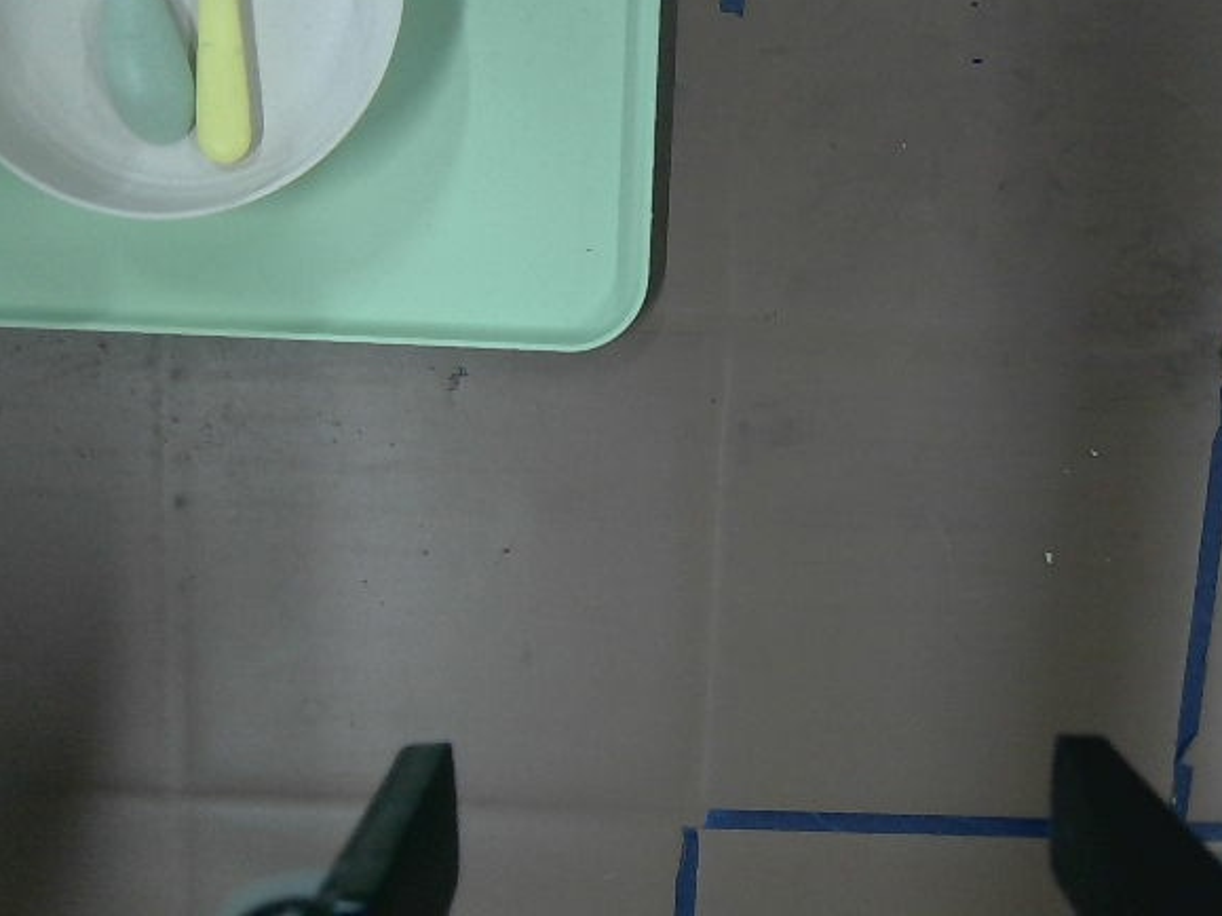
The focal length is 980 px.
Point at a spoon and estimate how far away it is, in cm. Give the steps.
Location: (148, 70)
Edge pixels: (103, 30), (173, 16)
Span in pixels = √((173 − 103)² + (30 − 16)²) = 71 px
Actual span ≈ 3.0 cm
Distance = focal length × actual span / span in pixels = 980 × 3.0 / 71 = 41.4 cm
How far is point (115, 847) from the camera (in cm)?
46.0
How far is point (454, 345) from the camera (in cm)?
42.7
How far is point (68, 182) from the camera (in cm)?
41.4
